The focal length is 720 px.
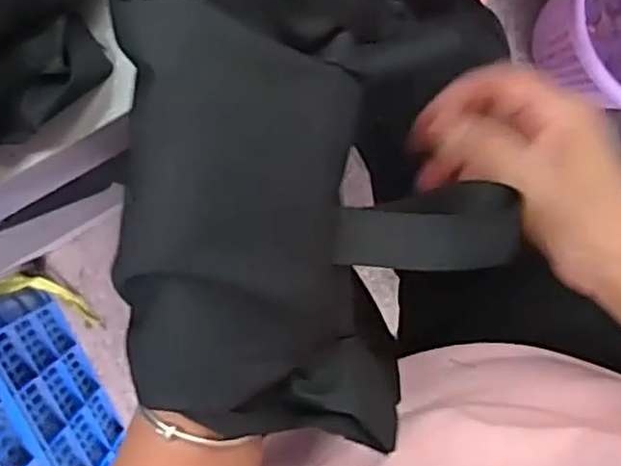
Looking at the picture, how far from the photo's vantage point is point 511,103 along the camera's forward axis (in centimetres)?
38.3

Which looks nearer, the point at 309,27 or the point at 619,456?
the point at 309,27

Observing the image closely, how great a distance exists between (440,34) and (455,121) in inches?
3.49

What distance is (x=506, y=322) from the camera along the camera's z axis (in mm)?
522

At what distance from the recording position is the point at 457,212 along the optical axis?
31.3 centimetres

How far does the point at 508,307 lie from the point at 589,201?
0.183m

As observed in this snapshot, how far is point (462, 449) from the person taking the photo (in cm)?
35.6

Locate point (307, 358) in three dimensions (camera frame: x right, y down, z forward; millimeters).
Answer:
(-2, 54, 307)

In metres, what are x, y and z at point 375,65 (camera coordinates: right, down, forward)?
(0.025, -0.066, 0.287)

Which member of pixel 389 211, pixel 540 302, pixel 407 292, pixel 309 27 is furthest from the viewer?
pixel 407 292

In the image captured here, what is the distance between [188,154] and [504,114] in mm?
197

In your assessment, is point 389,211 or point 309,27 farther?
point 389,211

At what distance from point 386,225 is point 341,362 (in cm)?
6.5

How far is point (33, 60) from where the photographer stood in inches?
13.94

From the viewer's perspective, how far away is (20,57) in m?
0.353

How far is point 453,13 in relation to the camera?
1.703ft

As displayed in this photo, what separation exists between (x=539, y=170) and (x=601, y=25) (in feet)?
2.727

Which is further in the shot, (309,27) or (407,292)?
(407,292)

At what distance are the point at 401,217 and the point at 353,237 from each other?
0.90 inches

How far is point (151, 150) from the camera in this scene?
0.256 m

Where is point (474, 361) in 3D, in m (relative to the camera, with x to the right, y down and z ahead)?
(0.100, 0.079, 0.447)

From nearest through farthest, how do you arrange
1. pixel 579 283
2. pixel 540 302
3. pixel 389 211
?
pixel 389 211 < pixel 579 283 < pixel 540 302

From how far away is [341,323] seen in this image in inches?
12.60
